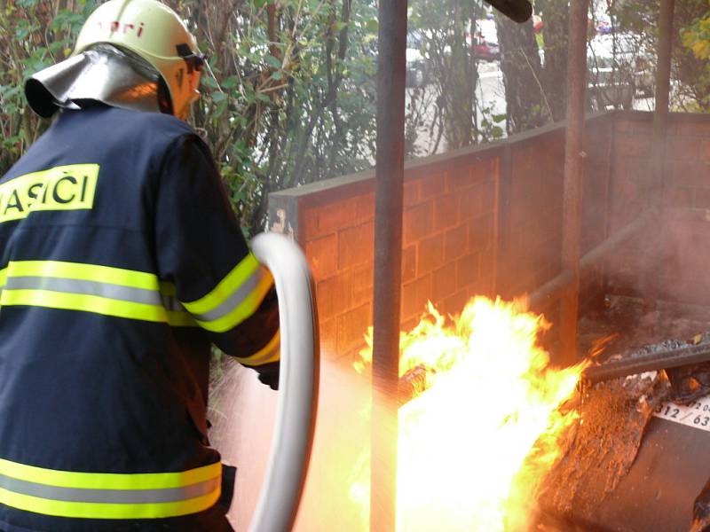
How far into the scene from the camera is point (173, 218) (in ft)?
5.99

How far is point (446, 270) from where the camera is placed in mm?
4594

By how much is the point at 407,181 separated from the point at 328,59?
147 centimetres

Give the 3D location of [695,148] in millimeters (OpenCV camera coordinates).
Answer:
(2699, -933, 6898)

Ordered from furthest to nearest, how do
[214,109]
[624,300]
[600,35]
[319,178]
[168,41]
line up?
[600,35] → [624,300] → [319,178] → [214,109] → [168,41]

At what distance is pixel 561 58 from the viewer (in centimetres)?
802

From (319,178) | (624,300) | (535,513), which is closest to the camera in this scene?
(535,513)

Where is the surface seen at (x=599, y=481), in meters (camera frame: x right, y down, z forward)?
(0.84, 0.74, 2.99)

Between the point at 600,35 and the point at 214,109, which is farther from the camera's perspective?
the point at 600,35

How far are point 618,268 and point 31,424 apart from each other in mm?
5707

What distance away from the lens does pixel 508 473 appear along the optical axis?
312cm

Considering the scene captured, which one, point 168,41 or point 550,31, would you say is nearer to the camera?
point 168,41

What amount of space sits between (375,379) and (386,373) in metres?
0.04

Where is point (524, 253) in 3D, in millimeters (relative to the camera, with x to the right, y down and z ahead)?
(1111, -84, 5688)

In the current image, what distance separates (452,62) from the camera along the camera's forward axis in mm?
6805

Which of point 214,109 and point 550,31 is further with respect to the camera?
point 550,31

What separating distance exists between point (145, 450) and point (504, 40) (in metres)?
6.37

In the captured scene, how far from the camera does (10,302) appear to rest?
1.90m

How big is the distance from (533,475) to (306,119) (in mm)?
2985

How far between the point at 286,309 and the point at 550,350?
11.8ft

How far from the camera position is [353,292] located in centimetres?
368

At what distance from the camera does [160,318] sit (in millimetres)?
1843

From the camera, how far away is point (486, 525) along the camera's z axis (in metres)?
3.17
